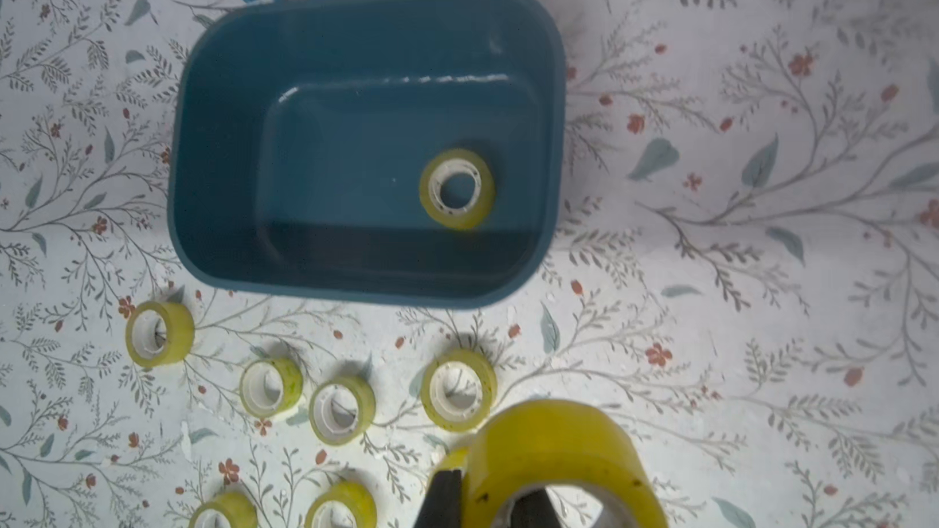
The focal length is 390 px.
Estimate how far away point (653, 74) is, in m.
0.25
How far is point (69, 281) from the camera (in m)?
0.35
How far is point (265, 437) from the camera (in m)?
0.30
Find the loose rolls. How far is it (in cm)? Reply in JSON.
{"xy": [164, 345], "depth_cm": 30.3}
